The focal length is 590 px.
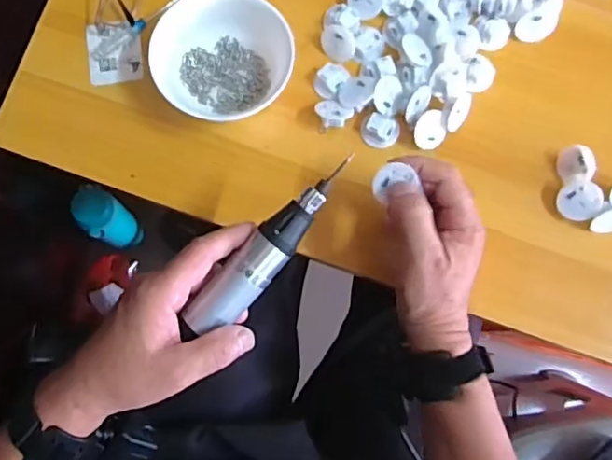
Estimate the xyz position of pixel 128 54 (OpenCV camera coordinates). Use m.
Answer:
(-0.161, -0.158, 0.523)

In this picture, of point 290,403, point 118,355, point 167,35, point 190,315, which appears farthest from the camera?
point 290,403

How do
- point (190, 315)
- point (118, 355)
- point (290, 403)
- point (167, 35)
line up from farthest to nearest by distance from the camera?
point (290, 403)
point (167, 35)
point (190, 315)
point (118, 355)

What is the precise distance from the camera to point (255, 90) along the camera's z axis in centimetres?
51.4

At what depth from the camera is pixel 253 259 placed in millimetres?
391

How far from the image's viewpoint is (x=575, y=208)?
507 millimetres

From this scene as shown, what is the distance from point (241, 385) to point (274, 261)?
20.9cm

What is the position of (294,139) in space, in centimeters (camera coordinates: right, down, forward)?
(-1.1, -7.9, 51.9)

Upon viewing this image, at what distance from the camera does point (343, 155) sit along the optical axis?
516 mm

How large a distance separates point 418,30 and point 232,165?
20.0 cm

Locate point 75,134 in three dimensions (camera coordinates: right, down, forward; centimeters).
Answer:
(-20.5, -8.5, 50.8)

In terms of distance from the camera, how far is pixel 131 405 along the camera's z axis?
35.6 centimetres

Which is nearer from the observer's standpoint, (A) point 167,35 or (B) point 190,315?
(B) point 190,315

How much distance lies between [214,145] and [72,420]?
258 mm

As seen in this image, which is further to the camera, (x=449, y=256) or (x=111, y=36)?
(x=111, y=36)

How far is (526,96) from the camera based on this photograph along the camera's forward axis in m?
0.551

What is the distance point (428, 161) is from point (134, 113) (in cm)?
26.0

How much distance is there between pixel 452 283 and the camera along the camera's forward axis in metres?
0.418

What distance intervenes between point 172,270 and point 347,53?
263mm

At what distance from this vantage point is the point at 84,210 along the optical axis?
749 mm

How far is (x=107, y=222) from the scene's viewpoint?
0.770m

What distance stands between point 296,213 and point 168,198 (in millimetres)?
157

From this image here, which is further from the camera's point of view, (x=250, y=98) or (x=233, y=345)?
(x=250, y=98)
